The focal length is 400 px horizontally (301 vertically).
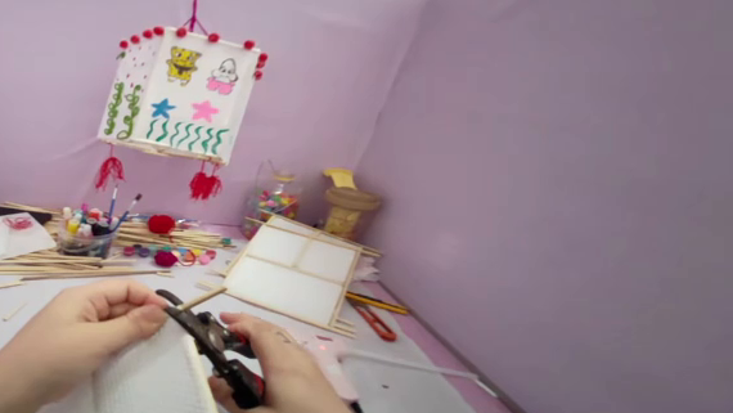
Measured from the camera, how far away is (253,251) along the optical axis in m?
0.661

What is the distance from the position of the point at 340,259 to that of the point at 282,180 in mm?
221

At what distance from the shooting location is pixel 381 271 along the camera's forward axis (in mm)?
759

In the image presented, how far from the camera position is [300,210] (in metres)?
0.842

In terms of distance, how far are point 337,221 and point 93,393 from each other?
0.588 meters

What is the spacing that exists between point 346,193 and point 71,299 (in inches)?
22.38

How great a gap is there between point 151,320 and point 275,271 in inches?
15.97

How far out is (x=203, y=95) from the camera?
0.493 m

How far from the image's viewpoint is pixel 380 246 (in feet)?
2.548

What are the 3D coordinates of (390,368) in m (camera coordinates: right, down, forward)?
(0.025, 0.252, 0.541)

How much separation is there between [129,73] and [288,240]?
1.423 ft

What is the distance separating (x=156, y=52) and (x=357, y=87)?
1.341 feet

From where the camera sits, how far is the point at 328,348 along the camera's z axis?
505 millimetres

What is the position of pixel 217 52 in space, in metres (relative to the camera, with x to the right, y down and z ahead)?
(-0.172, -0.262, 0.494)

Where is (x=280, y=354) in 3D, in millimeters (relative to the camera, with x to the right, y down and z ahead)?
(-57, 146, 306)

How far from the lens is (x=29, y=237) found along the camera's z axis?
1.657 feet

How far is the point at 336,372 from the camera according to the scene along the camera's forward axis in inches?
18.56

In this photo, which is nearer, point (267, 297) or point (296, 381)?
point (296, 381)

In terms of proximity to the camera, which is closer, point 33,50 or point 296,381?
point 296,381

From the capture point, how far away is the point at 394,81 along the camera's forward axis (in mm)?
800
